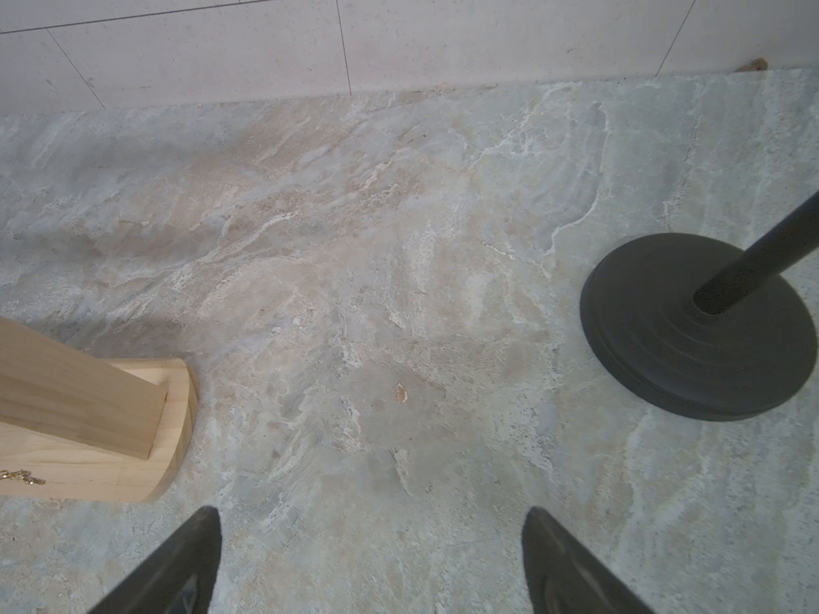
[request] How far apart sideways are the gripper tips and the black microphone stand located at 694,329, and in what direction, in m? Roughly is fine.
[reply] 0.18 meters right
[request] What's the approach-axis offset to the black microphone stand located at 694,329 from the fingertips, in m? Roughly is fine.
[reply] 0.11 meters
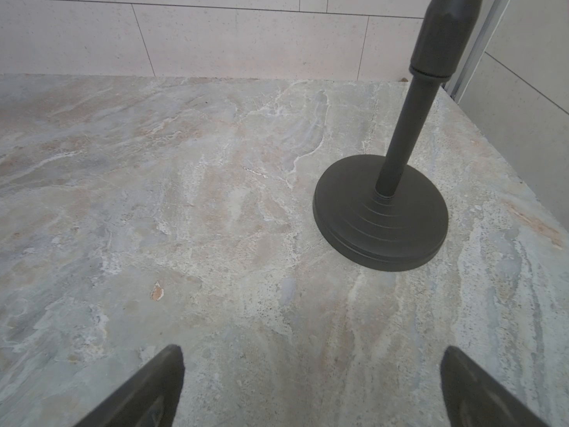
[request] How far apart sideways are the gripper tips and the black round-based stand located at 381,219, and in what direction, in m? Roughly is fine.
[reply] 0.06 meters right
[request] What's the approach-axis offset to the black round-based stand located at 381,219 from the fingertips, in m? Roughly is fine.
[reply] 0.12 meters
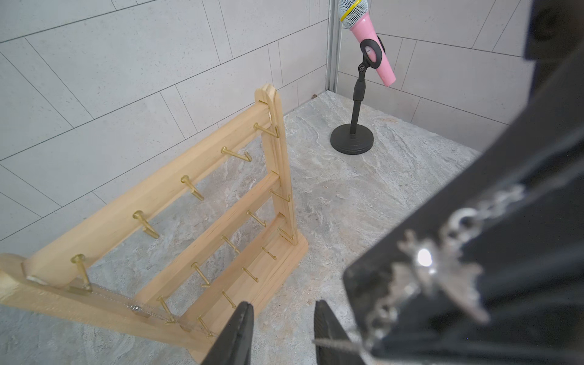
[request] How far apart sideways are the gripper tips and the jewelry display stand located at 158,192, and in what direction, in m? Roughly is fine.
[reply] 0.09 meters left
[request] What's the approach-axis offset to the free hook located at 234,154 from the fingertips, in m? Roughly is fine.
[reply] 0.12 meters
